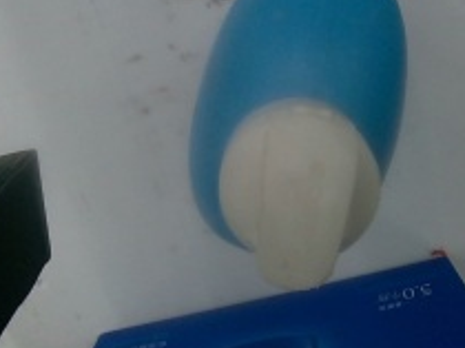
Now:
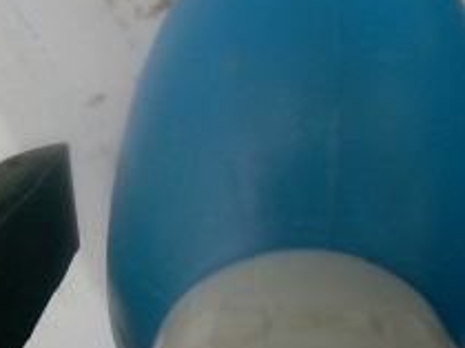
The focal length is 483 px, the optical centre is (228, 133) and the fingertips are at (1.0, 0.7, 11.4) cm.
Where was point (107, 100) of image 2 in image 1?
[143, 60]
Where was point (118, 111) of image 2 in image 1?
[151, 70]
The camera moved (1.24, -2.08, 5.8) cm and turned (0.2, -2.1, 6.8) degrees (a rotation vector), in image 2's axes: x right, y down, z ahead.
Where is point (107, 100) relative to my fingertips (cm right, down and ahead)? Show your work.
Match in image 1: (143, 60)
Lens distortion: small
Corrected for the turn = (143, 60) rotated by (-0.2, 2.1, -6.8) degrees = (153, 72)
Disparity in x = 153 - 107 = 46 px
Pixels from centre = 153 - 228 = -75 px
Depth = (focal length * move right - pixels from centre * move ahead) / disparity = (483 * 1.24 - (-75) * 5.8) / 46 = (598.92 - (-435)) / 46 = 1033.92 / 46 = 22.5 cm
Right of the camera = (x - centre x) * depth / focal length = (107 - 228) * 22.5 / 483 = -5.6 cm
Down from the camera = (y - centre y) * depth / focal length = (100 - 133) * 22.5 / 483 = -1.5 cm
Offset = (right, down, depth) - fingertips = (-5.6, -1.5, 22.5) - (1.0, 0.7, 11.4) = (-6.6, -2.2, 11.1) cm
Between the fingers? no
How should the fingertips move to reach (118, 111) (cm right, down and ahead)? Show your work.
Match in image 1: (151, 70)
Lens distortion: small
Corrected for the turn = (151, 70) rotated by (-0.2, 2.1, -6.8) degrees = (162, 81)
Disparity in x = 162 - 118 = 44 px
Pixels from centre = 162 - 228 = -66 px
Depth = (focal length * move right - pixels from centre * move ahead) / disparity = (483 * 1.24 - (-66) * 5.8) / 44 = (598.92 - (-382.8)) / 44 = 981.72 / 44 = 22.3 cm
Right of the camera = (x - centre x) * depth / focal length = (118 - 228) * 22.3 / 483 = -5.1 cm
Down from the camera = (y - centre y) * depth / focal length = (111 - 133) * 22.3 / 483 = -1.0 cm
Offset = (right, down, depth) - fingertips = (-5.1, -1.0, 22.3) - (1.0, 0.7, 11.4) = (-6.1, -1.7, 10.9) cm
Between the fingers? no
